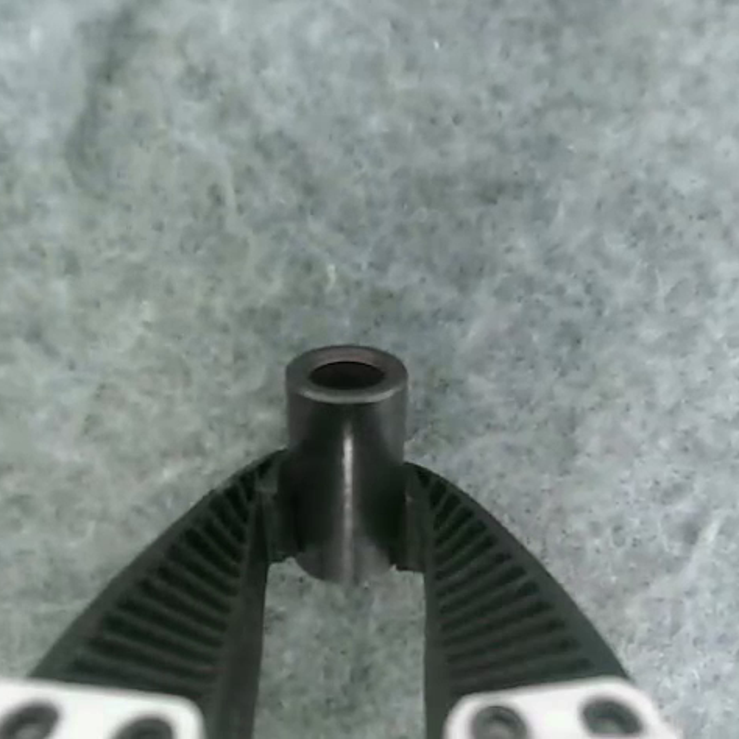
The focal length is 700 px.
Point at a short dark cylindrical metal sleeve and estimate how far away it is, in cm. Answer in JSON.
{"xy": [348, 392], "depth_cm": 10.6}
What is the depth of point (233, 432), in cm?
13.1
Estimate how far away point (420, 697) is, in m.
0.14
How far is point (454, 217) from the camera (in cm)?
13.1
